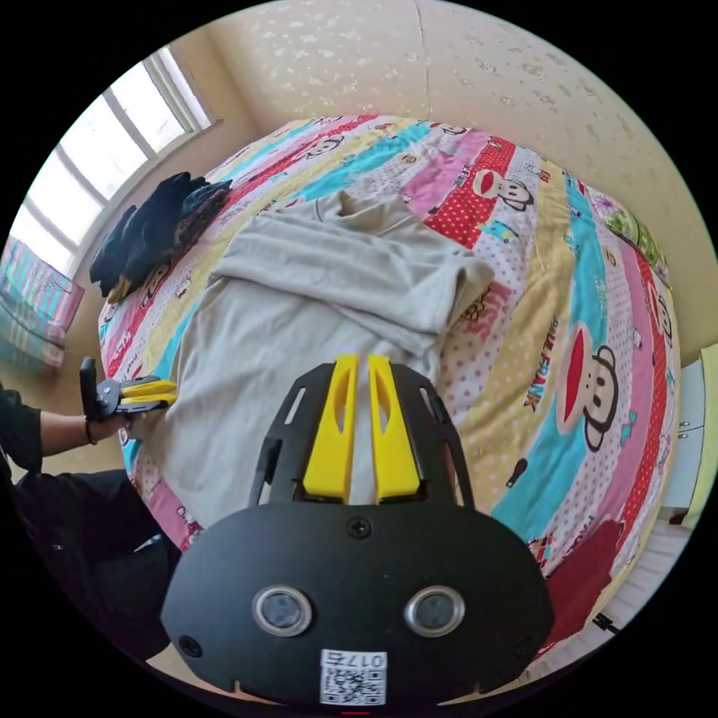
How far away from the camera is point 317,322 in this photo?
0.974ft

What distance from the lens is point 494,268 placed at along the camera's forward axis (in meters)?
0.279

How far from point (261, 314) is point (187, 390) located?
0.670ft

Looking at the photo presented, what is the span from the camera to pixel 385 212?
29.9 cm

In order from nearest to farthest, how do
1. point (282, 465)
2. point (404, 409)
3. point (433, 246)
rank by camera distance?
point (282, 465), point (404, 409), point (433, 246)

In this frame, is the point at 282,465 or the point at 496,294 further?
the point at 496,294

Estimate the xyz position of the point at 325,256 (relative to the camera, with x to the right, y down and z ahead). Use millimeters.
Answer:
(-54, -175, 302)

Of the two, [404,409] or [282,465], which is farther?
[404,409]

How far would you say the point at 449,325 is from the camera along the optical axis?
24.4 cm

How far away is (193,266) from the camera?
1.312ft

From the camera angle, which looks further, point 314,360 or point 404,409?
point 314,360

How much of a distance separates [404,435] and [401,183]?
568 mm

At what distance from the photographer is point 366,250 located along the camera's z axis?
0.977 ft

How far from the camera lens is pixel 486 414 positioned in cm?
23.0

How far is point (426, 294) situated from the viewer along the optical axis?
25.0 cm

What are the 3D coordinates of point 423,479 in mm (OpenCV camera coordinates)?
(21, 36, 61)

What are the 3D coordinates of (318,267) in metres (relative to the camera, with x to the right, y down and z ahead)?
(-0.064, -0.155, 0.300)

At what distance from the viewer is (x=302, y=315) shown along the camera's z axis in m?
0.304

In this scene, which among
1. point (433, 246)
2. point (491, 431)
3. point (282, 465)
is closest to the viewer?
point (282, 465)

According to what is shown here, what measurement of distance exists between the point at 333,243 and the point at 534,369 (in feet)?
1.191

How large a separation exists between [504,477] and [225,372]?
43.7 cm

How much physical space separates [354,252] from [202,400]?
356 millimetres

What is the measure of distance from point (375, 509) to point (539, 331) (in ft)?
1.129
